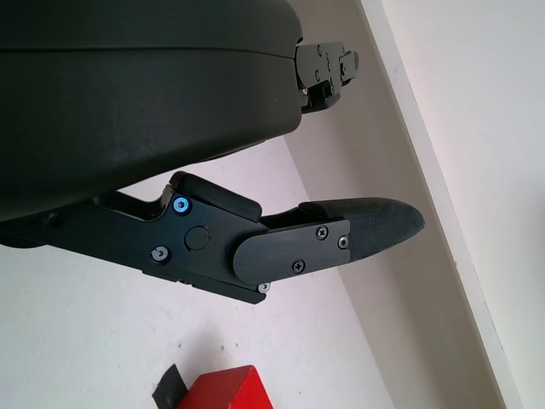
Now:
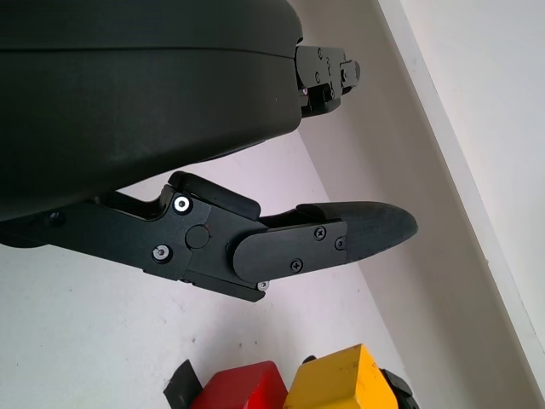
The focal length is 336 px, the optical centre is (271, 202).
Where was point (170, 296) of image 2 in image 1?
[158, 304]
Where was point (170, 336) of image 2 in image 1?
[158, 343]
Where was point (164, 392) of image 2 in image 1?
[153, 395]
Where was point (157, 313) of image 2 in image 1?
[146, 321]
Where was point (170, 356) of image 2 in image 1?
[158, 361]
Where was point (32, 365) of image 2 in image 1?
[30, 378]
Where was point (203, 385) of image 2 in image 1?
[188, 387]
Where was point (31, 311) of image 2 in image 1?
[28, 326]
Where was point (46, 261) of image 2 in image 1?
[42, 277]
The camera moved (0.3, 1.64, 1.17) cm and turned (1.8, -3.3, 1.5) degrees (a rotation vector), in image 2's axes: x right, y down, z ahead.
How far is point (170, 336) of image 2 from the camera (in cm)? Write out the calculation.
Same point in image 1: (158, 343)
Lens distortion: small
Without the rotation = (158, 343) rotated by (-1.8, 3.3, -1.5) degrees = (182, 356)
Parallax in y = 356 - 336 = 20 px
Pixels from centre = 356 - 202 = 154 px
Depth = (focal length * move down - pixels from centre * move ahead) / parallax = (336 * 1.64 - 154 * 1.17) / 20 = (551.04 - 180.18) / 20 = 370.86 / 20 = 18.5 cm
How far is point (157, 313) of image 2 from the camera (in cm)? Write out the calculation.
Same point in image 1: (146, 321)
Lens distortion: small
Without the rotation = (146, 321) rotated by (-1.8, 3.3, -1.5) degrees = (170, 334)
Parallax in y = 334 - 313 = 21 px
Pixels from centre = 334 - 202 = 132 px
Depth = (focal length * move down - pixels from centre * move ahead) / parallax = (336 * 1.64 - 132 * 1.17) / 21 = (551.04 - 154.44) / 21 = 396.6 / 21 = 18.9 cm
